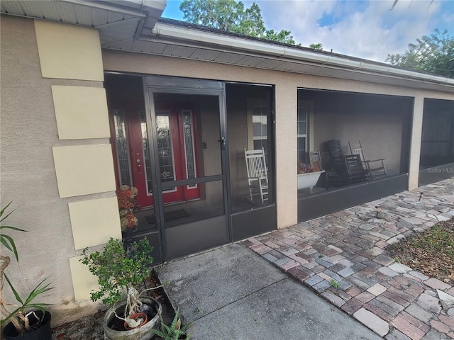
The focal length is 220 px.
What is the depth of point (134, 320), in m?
1.728
